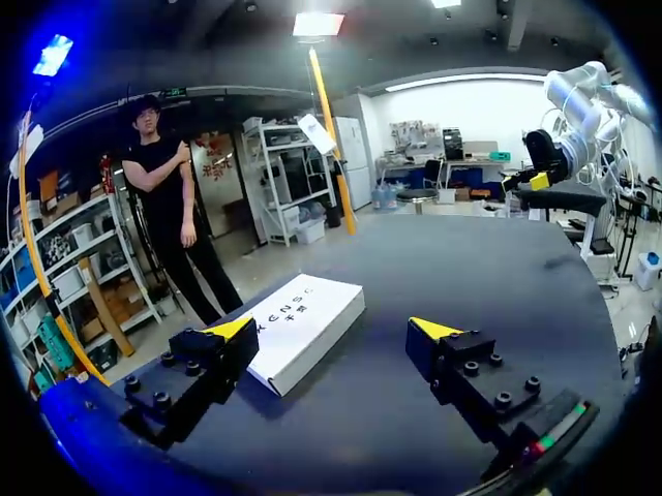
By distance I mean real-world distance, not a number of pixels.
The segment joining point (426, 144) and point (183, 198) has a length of 4.71 meters.
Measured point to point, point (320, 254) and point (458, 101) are 4.82 meters apart.
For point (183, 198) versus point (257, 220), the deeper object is point (257, 220).
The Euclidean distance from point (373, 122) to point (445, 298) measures 5.23 meters.
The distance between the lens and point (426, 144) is 4.17 meters.
